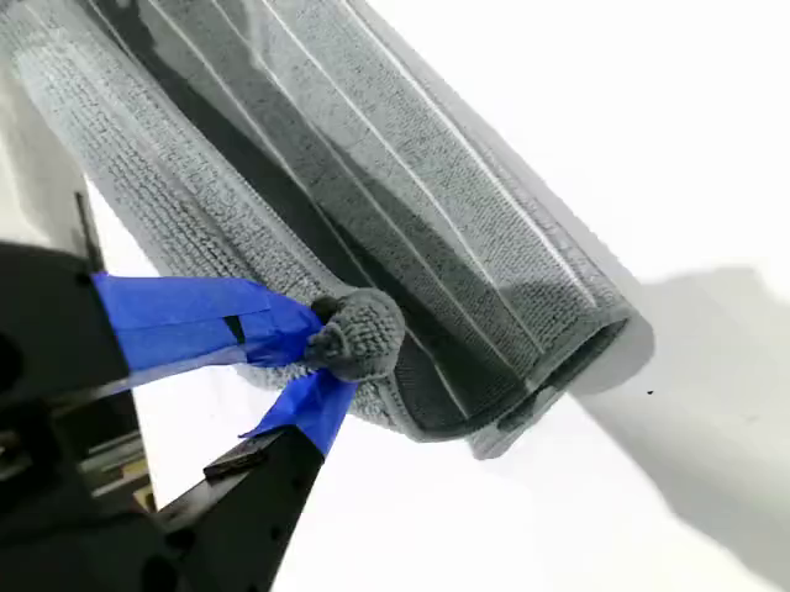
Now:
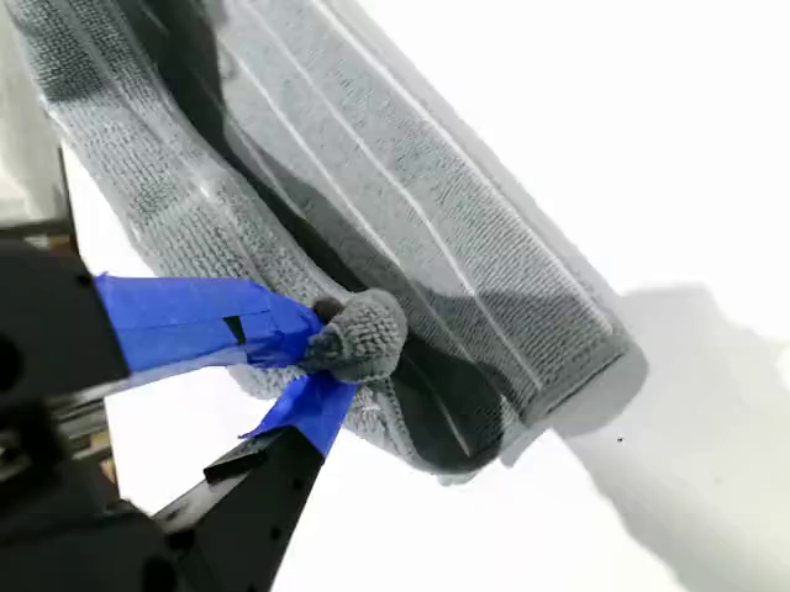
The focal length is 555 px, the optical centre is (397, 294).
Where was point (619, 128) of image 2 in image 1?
[550, 65]
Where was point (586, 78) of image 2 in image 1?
[518, 22]
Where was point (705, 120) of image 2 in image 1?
[622, 48]
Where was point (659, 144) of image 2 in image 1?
[585, 75]
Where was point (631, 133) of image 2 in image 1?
[560, 68]
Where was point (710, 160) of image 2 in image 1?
[629, 84]
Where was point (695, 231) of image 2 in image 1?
[621, 150]
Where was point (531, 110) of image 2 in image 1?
[471, 57]
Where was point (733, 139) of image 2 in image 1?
[647, 62]
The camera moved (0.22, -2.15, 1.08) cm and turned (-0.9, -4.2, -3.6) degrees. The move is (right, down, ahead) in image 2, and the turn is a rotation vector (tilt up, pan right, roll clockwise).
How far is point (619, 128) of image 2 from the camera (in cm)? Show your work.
In image 1: (550, 65)
Lens distortion: small
Corrected for the turn = (550, 65) rotated by (0.9, 4.2, 3.6) degrees = (611, 61)
Parallax in y = 61 − 128 = -67 px
Pixels from centre = 61 − 294 = -233 px
Depth = (focal length × move down − pixels from centre × move ahead) ÷ parallax = (555 × (-2.15) − (-233) × 1.08) ÷ (-67) = (-1193.25 − (-251.64)) ÷ (-67) = -941.61 ÷ (-67) = 14.1 cm
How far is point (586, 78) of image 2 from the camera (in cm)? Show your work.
In image 1: (518, 22)
Lens distortion: small
Corrected for the turn = (518, 22) rotated by (0.9, 4.2, 3.6) degrees = (580, 15)
Parallax in y = 15 − 78 = -63 px
Pixels from centre = 15 − 294 = -279 px
Depth = (focal length × move down − pixels from centre × move ahead) ÷ parallax = (555 × (-2.15) − (-279) × 1.08) ÷ (-63) = (-1193.25 − (-301.32)) ÷ (-63) = -891.93 ÷ (-63) = 14.2 cm
